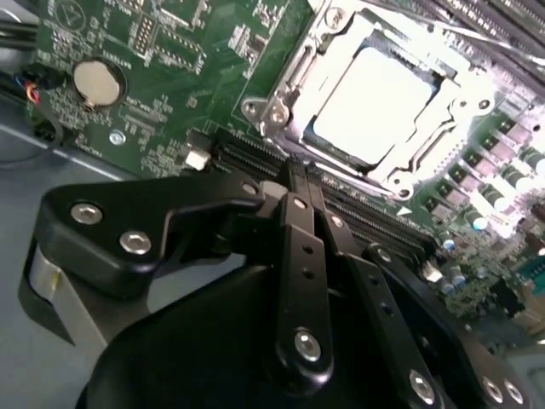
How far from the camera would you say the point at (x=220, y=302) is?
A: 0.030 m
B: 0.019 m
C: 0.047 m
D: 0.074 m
D
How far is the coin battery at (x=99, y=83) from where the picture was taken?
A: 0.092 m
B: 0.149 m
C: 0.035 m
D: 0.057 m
B
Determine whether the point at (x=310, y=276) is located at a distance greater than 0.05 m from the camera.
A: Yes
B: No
A
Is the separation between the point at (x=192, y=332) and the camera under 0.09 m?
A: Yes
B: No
A
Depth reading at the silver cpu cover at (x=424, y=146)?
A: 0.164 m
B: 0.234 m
A
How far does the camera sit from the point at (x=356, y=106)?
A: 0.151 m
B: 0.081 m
A
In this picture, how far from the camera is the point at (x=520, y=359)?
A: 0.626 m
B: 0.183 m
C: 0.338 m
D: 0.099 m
B
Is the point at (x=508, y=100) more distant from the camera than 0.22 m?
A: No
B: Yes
A
